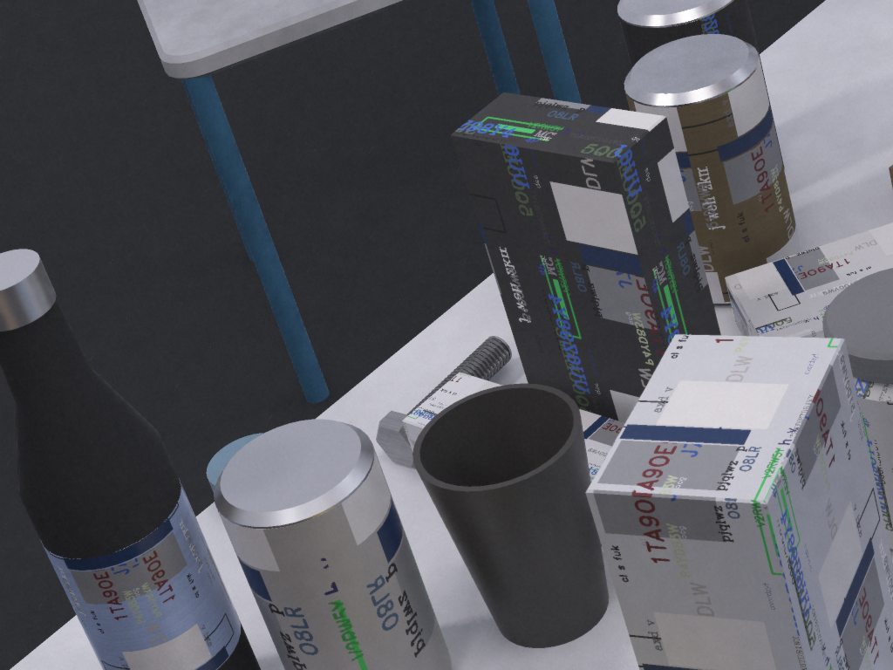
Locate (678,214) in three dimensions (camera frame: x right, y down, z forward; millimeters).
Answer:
(98, -51, 910)

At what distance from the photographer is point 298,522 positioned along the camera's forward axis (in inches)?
32.27

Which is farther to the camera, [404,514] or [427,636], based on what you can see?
[404,514]

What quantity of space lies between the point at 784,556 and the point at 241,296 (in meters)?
2.107

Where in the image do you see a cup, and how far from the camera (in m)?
[522, 518], 0.855 m

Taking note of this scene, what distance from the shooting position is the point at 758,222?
3.443 ft

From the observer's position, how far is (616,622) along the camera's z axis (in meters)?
0.903

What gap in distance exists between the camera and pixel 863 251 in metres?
1.031

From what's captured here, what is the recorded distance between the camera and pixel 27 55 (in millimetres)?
3665

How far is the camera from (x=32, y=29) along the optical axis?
3.760 m

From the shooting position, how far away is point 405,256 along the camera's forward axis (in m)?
2.738

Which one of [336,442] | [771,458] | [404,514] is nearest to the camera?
[771,458]

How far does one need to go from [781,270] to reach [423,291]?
5.339 ft

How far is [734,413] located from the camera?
28.60 inches

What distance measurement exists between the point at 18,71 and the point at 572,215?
2.843m

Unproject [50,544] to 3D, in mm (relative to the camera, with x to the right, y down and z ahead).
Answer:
(-156, 83, 848)

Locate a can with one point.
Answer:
(721, 150)

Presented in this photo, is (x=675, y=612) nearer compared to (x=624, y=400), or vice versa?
(x=675, y=612)

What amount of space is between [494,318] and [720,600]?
42.6 cm
